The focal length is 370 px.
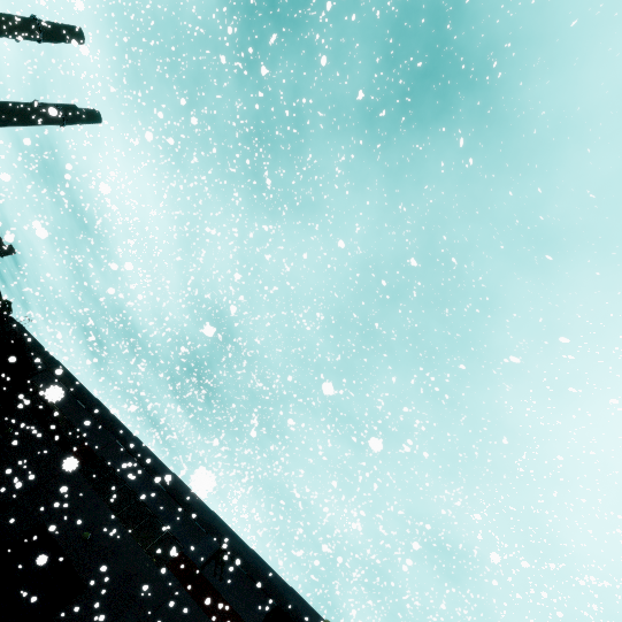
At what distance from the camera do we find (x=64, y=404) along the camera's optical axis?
28.0 m

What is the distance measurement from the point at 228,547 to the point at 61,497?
1073 cm

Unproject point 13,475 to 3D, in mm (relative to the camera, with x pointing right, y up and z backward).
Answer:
(-18475, -10357, -22673)

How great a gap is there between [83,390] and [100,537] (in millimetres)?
12786

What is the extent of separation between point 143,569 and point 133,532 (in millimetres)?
2291

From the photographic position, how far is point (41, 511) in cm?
2085

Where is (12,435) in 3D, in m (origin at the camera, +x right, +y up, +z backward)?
(-20.51, -8.69, -25.25)

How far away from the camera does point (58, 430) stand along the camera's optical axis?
85.2 ft

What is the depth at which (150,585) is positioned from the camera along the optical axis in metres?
17.9

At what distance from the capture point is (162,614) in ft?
55.5

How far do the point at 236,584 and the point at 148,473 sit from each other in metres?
9.07

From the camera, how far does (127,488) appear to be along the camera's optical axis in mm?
22518

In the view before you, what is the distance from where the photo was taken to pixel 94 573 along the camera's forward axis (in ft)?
59.9

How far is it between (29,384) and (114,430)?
9.80m

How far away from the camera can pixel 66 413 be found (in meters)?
27.2

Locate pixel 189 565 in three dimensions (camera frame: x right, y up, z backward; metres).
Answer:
(-6.37, -13.42, -18.64)

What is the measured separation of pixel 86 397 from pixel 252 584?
62.5ft

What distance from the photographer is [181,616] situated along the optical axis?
16864 mm
